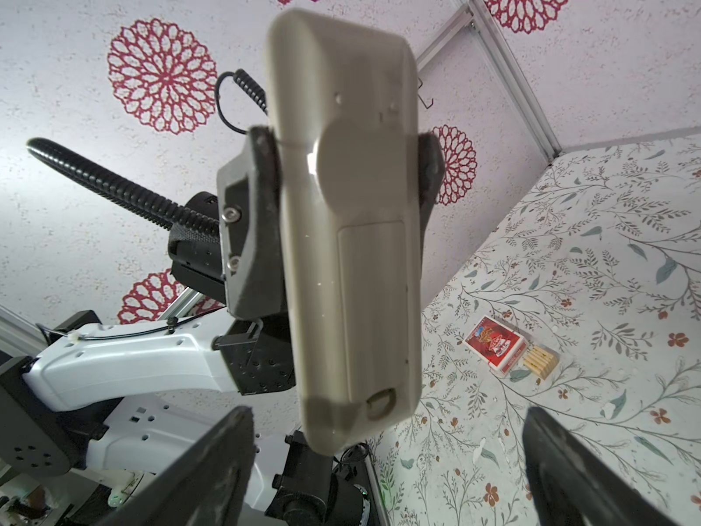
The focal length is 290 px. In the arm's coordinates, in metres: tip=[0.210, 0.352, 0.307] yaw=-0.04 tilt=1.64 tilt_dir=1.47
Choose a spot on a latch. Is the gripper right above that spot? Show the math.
Latch: pixel (381, 401)
Going straight down, the gripper lands: below the picture
Error right in the picture ≈ -0.003 m
Error up in the picture ≈ 0.011 m
Picture right, in the arm's axes = (cos(yaw), sin(yaw)) = (cos(-0.04), sin(-0.04)) = (0.999, -0.040)
Picture up, in the arm's axes = (-sin(yaw), cos(yaw)) = (0.040, 0.999)
Move = error right * picture right + error up * picture up = -0.003 * (0.999, -0.040) + 0.011 * (0.040, 0.999) = (-0.003, 0.011) m
Goal = tip + move = (0.210, 0.352) + (-0.003, 0.011) = (0.207, 0.363) m
Distance to move = sqrt((-0.003)^2 + 0.011^2) = 0.011 m
Lined up (within 0.02 m)? 0.011 < 0.02, so yes
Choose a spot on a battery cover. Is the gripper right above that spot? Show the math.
Battery cover: pixel (371, 309)
Going straight down, the gripper lands: below the picture
Error right in the picture ≈ 0.016 m
Error up in the picture ≈ 0.016 m
Picture right, in the arm's axes = (cos(yaw), sin(yaw)) = (cos(-0.04), sin(-0.04)) = (0.999, -0.040)
Picture up, in the arm's axes = (-sin(yaw), cos(yaw)) = (0.040, 0.999)
Move = error right * picture right + error up * picture up = 0.016 * (0.999, -0.040) + 0.016 * (0.040, 0.999) = (0.017, 0.015) m
Goal = tip + move = (0.210, 0.352) + (0.017, 0.015) = (0.227, 0.367) m
Distance to move = sqrt(0.017^2 + 0.015^2) = 0.023 m
Lined up (within 0.02 m)? 0.023 >= 0.02, so no
